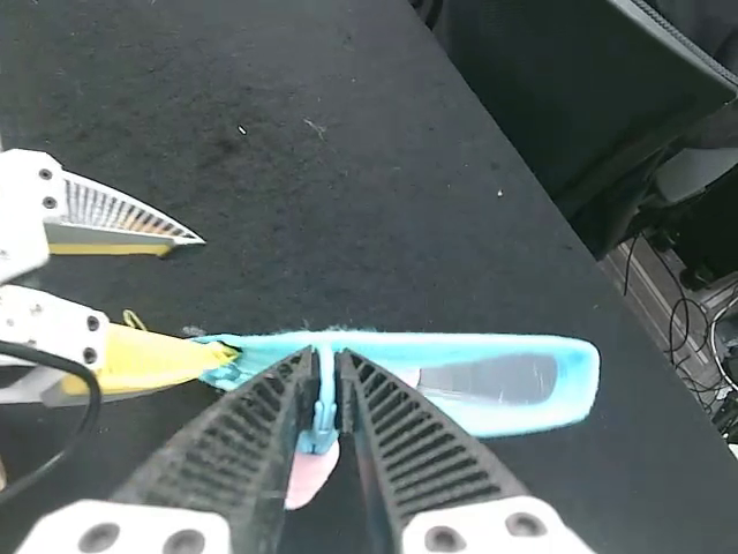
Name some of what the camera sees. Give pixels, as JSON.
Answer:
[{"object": "pouch", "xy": [484, 382]}]

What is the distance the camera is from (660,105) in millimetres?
572

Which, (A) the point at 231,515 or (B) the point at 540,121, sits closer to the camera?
(A) the point at 231,515

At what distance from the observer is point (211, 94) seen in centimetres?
44.4

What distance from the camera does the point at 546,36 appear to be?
60.8cm

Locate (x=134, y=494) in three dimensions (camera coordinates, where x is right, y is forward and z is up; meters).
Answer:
(-0.035, 0.082, -0.035)

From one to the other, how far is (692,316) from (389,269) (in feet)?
4.64

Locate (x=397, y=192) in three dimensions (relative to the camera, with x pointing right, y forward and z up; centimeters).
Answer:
(3.1, 45.6, 6.8)

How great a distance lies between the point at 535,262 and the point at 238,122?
0.942 ft

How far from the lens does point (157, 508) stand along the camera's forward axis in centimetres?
7.8

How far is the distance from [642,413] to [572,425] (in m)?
0.07

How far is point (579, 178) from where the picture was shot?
0.69 m

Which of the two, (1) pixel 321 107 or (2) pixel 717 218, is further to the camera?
(2) pixel 717 218

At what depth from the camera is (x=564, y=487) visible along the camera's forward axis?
39.4 centimetres

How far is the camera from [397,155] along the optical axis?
0.47 meters

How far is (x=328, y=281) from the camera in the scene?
1.320 feet

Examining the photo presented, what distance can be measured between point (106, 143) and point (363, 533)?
1.086 feet

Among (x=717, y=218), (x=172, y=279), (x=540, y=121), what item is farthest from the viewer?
(x=717, y=218)
